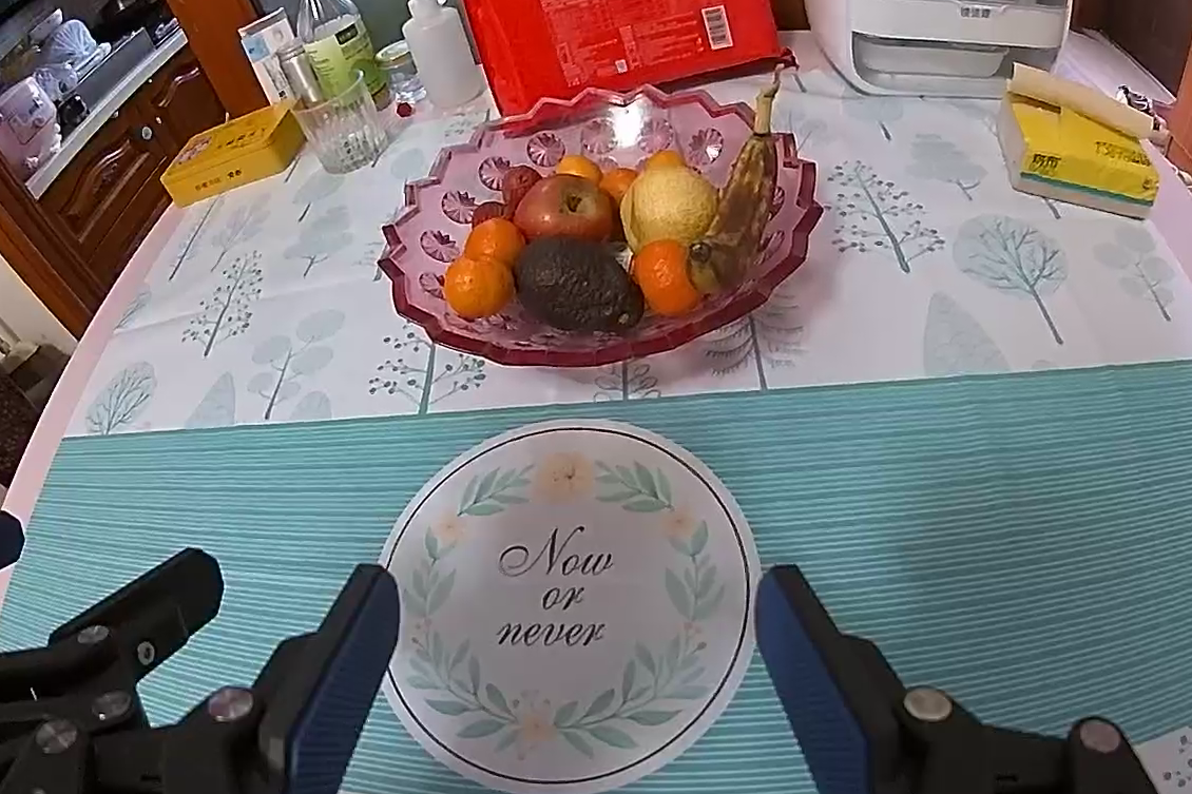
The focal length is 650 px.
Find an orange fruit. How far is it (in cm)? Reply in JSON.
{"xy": [477, 285], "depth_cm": 36.1}
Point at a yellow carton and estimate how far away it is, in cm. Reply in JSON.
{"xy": [260, 142], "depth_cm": 61.9}
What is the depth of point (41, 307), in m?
1.10
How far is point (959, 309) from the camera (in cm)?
36.3
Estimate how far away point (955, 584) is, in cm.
27.1
